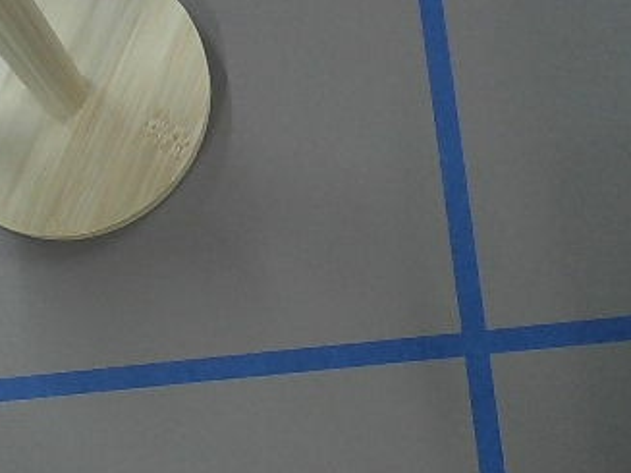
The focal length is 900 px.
Question: Find the depth of pixel (346, 112).
[a] 39.4 cm [b] 21.7 cm
Answer: [a]

Question: how far away is pixel (487, 221) from the camera in this shot
[a] 67.9 cm [b] 211.7 cm [c] 119.9 cm [d] 38.4 cm
Answer: [d]

Question: Estimate the camera's range to pixel (595, 379).
[a] 37.1 cm [b] 18.4 cm
Answer: [a]

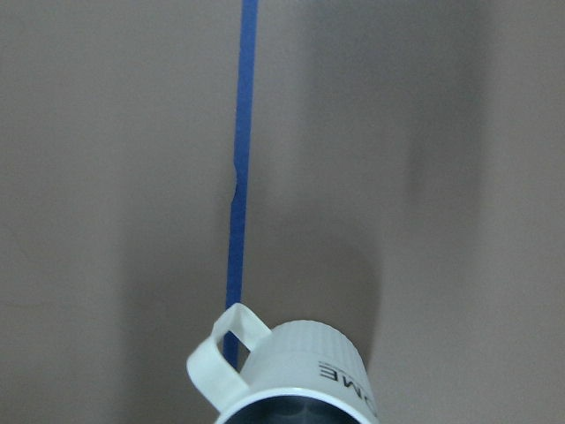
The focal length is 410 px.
Question: Find the depth of pixel (146, 358).
[a] 28.5 cm [b] 56.6 cm
Answer: [a]

Question: how far away is pixel (207, 352) from the camera in this shot
[a] 10.4 cm [b] 20.0 cm
Answer: [b]

Question: Estimate the camera's range to pixel (154, 356).
[a] 127.3 cm [b] 77.2 cm [c] 28.4 cm [d] 46.9 cm
Answer: [c]

